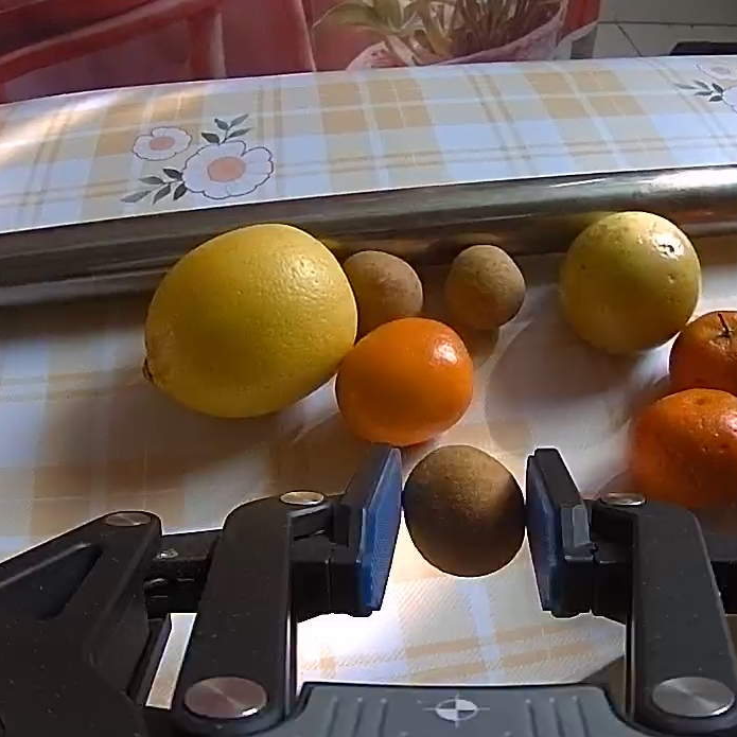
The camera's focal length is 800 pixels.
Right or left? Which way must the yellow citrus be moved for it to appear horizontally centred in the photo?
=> left
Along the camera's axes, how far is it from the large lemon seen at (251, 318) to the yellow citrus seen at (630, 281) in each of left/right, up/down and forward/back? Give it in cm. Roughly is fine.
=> right by 11 cm; up by 1 cm; forward by 4 cm
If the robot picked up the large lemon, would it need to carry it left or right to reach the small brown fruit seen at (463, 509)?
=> right
